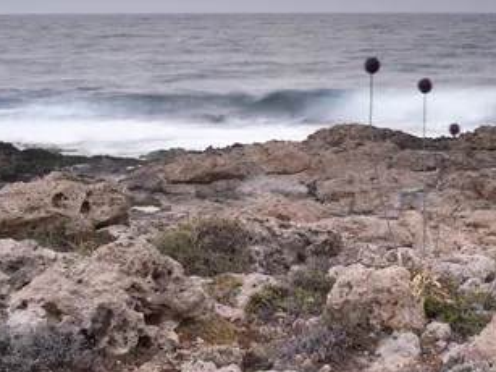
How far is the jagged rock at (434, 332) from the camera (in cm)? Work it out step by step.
Opposite edges: (422, 332), (451, 332)
True size: about 18.0 cm
Size in pixels = 451 - 422 = 29 px
Focal length: about 790 px
Depth = focal length * true size / size in pixels = 790 * 18.0 / 29 = 490.3 cm
